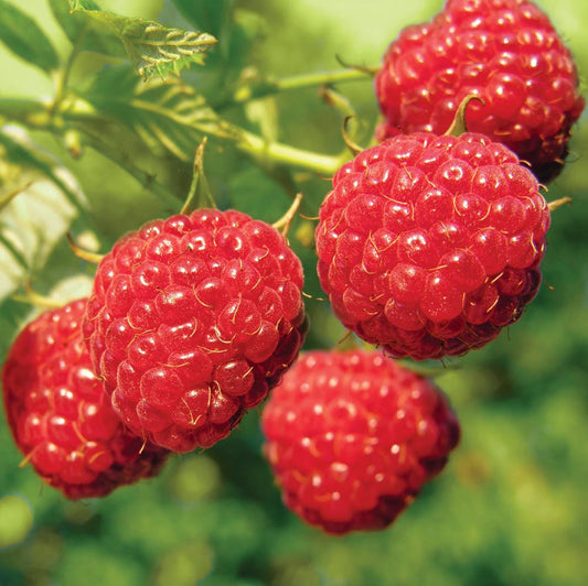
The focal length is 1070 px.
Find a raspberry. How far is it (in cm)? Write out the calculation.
Position in the image: (195, 324)
Endpoints: (140, 434), (248, 216)
Apparent size = √((248 - 140)² + (434 - 216)²) = 243 px
Actual size ≈ 2.1 cm
Depth = focal length × actual size / apparent size = 1070 × 2.1 / 243 = 9.2 cm
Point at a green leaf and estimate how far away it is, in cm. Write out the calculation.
Position in the image: (156, 110)
Endpoints: (92, 84), (228, 137)
Apparent size = √((228 - 92)² + (137 - 84)²) = 146 px
Actual size ≈ 1.6 cm
Depth = focal length × actual size / apparent size = 1070 × 1.6 / 146 = 11.7 cm
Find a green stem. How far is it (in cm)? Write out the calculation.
Position in the image: (294, 84)
Endpoints: (221, 106), (366, 72)
Apparent size = √((366 - 221)² + (106 - 72)²) = 149 px
Actual size ≈ 1.7 cm
Depth = focal length × actual size / apparent size = 1070 × 1.7 / 149 = 12.2 cm
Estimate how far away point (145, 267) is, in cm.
9.5
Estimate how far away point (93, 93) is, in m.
0.117
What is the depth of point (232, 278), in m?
0.094
